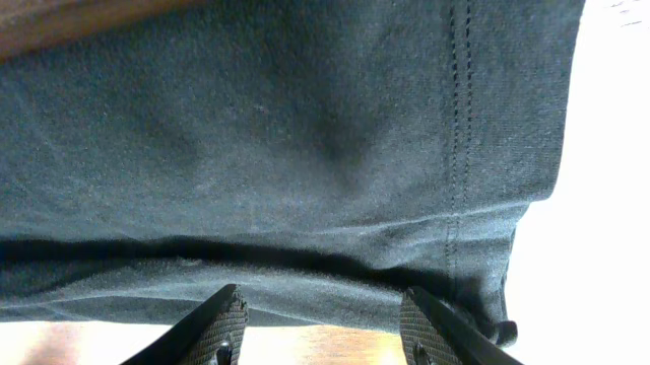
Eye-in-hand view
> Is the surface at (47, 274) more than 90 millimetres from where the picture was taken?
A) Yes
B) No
A
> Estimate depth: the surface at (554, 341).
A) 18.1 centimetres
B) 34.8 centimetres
A
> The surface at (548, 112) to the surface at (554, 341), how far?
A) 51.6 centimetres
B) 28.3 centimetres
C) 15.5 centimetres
C
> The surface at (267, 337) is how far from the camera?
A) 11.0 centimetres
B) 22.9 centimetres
B
